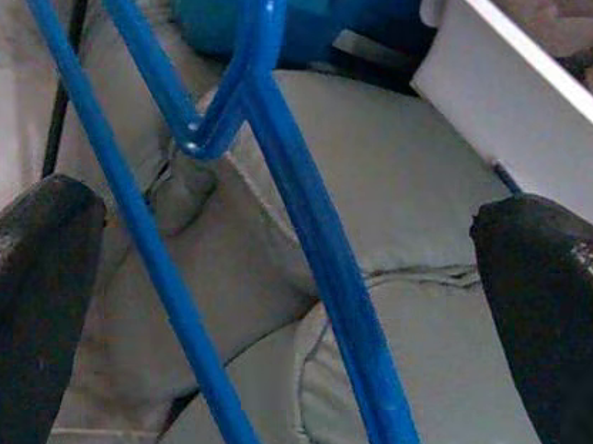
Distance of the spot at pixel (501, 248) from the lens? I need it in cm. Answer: 9.6cm
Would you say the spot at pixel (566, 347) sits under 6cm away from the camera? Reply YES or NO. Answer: NO
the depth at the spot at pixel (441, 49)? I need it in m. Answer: 0.517m
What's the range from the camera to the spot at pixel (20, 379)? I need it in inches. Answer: 2.7in
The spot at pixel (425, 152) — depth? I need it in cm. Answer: 48.3cm
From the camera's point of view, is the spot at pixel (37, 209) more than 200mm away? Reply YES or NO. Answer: NO
